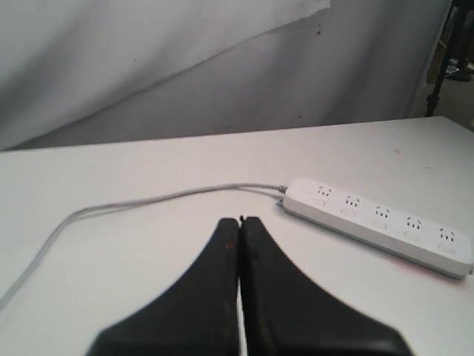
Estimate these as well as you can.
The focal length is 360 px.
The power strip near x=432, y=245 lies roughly 43.5 cm from the fingertips.
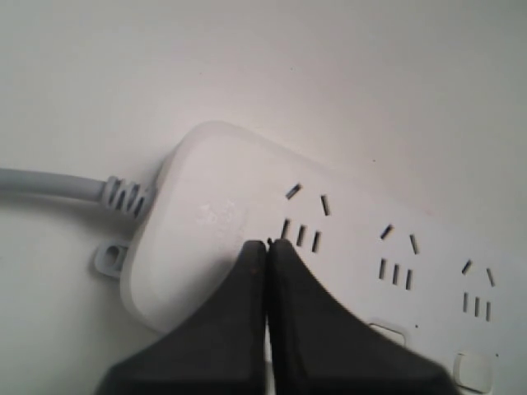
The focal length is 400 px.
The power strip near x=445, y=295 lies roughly 8.6 cm from the fingertips.
